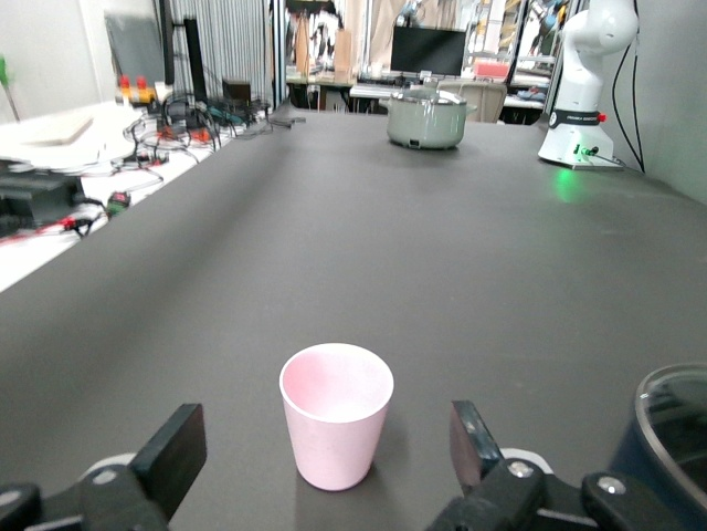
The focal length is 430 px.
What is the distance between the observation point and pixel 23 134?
3.933ft

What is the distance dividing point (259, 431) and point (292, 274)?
0.263m

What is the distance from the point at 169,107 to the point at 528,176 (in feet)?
3.777

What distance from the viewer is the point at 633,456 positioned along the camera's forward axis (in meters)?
0.289

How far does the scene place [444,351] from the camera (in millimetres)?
448

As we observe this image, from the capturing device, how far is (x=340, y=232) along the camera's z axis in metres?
0.707

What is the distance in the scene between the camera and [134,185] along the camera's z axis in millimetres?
883

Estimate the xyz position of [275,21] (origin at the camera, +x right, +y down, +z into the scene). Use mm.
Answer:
(-354, -1077, 1844)

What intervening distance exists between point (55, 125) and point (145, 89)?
0.637m

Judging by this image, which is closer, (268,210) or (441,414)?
(441,414)

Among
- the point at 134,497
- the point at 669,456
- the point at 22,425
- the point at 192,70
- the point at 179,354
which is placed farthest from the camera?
the point at 192,70

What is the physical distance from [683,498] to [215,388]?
0.342 meters

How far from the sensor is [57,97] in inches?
97.28

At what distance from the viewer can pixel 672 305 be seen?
1.815 ft

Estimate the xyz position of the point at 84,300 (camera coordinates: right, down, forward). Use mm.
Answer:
(-319, 35, 497)

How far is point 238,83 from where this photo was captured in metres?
1.690

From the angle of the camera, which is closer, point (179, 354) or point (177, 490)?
point (177, 490)

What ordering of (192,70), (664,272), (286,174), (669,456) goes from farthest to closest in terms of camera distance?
1. (192,70)
2. (286,174)
3. (664,272)
4. (669,456)

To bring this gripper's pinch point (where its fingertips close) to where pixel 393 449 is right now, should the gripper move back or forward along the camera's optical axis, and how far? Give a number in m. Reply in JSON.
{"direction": "forward", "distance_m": 0.172}

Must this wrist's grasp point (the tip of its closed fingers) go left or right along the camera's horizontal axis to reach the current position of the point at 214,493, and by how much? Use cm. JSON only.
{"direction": "left", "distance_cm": 8.9}

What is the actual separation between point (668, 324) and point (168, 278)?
0.626 meters

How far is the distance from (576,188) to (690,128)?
306 millimetres

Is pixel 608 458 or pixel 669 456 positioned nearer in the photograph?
pixel 669 456

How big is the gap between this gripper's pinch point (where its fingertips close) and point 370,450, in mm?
145

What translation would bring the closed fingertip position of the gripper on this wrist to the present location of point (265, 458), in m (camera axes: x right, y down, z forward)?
(-0.059, 0.081, 0.159)

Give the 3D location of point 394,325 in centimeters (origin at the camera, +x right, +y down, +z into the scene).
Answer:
(4.3, 6.3, 48.4)

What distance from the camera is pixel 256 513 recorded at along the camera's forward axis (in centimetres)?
28.4
